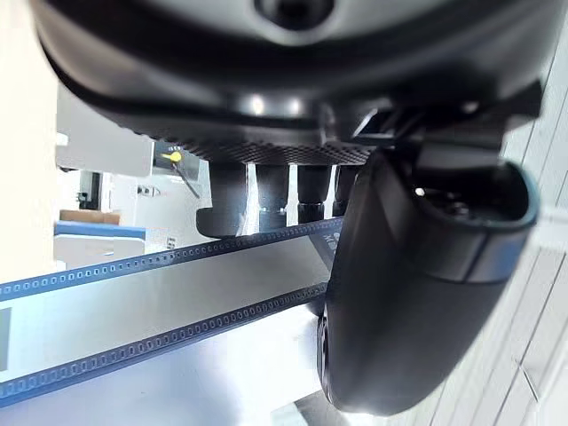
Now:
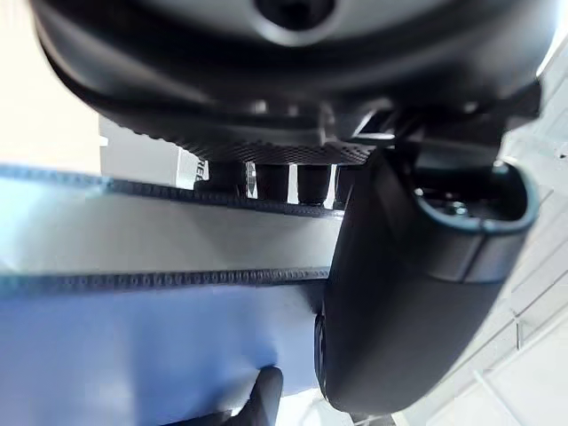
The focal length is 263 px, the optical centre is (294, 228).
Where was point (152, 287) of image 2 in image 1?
[105, 367]
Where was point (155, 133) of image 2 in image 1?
on the gripper
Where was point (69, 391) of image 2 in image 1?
out of view
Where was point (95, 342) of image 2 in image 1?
out of view
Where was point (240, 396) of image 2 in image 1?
out of view
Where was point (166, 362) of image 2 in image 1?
out of view
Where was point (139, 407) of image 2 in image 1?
out of view
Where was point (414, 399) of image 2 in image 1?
on the gripper
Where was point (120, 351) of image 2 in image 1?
out of view
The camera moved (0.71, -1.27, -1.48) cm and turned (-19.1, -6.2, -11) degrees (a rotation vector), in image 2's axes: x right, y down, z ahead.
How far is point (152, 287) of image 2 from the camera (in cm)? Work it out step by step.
Same point in image 1: (105, 367)
Lens distortion: small
With the camera's turn undone = (105, 367) rotated by (19.1, 6.2, 11) degrees = (147, 234)
Disparity in y = 234 - 287 = -53 px
Pixels from centre = 234 - 228 = 6 px
Depth = (focal length * move down - pixels from centre * move ahead) / disparity = (263 * (-1.27) - 6 * (-1.48)) / (-53) = (-334.01 - (-8.88)) / (-53) = -325.13 / (-53) = 6.1 cm
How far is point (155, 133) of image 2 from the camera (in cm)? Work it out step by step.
Same point in image 1: it moves with the camera, so can't triangulate
Estimated depth: about 6.1 cm
